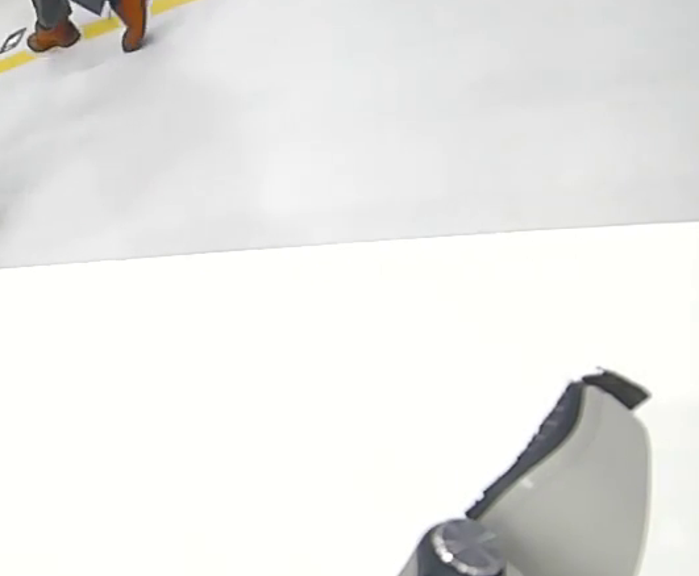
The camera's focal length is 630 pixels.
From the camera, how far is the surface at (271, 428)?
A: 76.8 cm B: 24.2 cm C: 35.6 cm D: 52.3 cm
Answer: C
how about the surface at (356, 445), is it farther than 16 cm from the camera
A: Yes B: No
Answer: A
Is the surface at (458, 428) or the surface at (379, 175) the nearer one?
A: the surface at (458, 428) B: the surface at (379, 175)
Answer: A
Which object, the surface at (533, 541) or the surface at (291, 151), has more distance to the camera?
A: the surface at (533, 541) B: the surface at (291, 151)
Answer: B
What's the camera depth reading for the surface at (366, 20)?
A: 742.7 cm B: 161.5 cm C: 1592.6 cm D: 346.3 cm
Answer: B
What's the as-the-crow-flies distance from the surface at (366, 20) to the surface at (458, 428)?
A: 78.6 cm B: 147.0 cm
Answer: B
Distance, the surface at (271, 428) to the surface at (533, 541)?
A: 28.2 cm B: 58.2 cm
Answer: A
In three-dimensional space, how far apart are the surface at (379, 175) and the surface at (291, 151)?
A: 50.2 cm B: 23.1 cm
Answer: B
